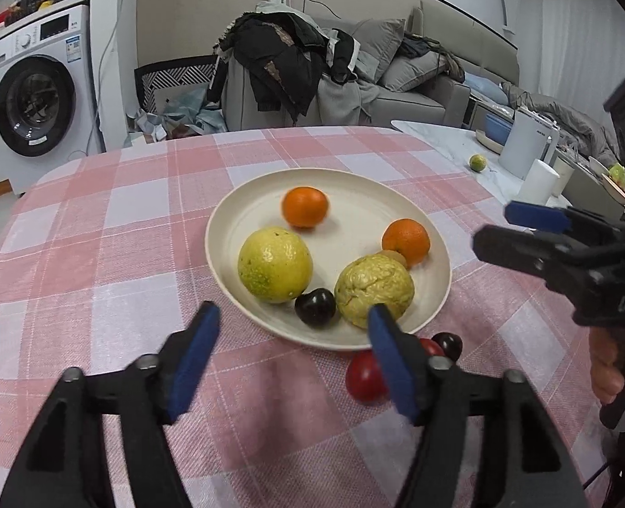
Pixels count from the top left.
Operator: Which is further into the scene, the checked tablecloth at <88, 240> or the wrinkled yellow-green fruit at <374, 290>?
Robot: checked tablecloth
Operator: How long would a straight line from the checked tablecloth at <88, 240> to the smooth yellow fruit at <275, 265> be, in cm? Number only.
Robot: 19.2
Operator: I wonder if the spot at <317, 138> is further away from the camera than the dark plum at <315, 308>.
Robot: Yes.
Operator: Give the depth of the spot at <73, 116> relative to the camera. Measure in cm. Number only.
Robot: 73.4
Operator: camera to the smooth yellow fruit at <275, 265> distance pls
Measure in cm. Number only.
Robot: 16.0
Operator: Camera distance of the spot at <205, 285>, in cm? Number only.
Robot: 19.4
